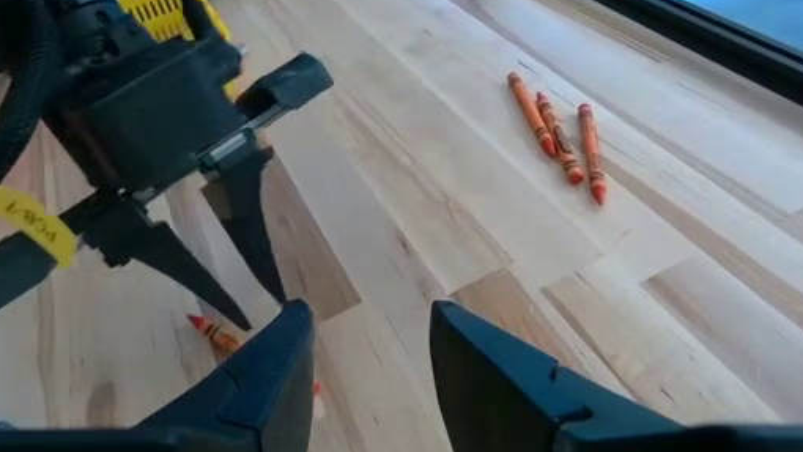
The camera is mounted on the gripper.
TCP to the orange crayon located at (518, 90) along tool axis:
299 millimetres.
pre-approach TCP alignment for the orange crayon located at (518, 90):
128 millimetres right, 23 millimetres up.
